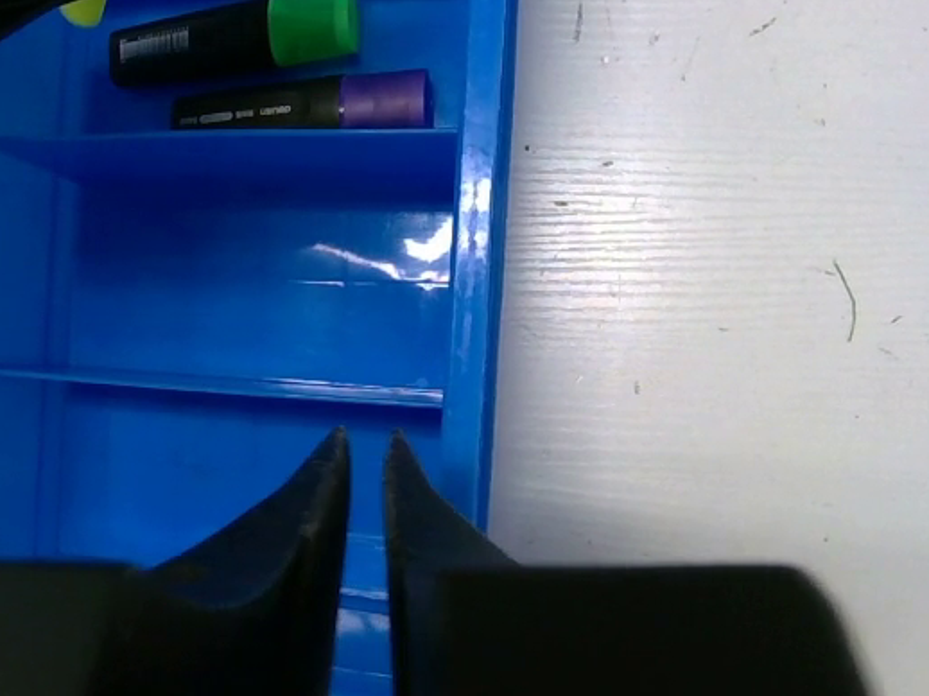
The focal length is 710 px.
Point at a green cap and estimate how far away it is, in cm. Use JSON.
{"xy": [314, 24], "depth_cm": 26.2}
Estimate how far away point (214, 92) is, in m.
0.28
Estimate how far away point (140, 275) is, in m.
0.29
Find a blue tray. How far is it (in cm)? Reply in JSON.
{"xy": [135, 311], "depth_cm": 29.5}
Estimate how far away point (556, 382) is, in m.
0.26
